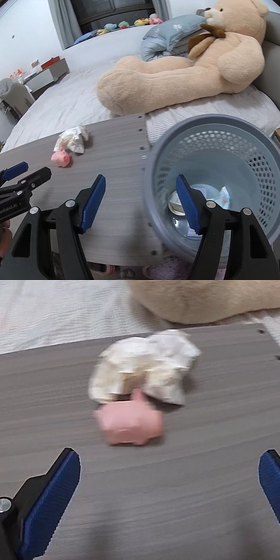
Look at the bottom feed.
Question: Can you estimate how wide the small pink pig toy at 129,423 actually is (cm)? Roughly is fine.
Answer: 4 centimeters, roughly.

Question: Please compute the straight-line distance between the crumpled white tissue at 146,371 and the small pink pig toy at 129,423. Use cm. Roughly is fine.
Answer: Best guess: 5 centimeters.

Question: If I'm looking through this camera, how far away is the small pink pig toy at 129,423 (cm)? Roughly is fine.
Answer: The camera is 18 centimeters from the small pink pig toy at 129,423.

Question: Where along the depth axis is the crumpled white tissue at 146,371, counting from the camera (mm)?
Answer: Roughly 209 millimeters.

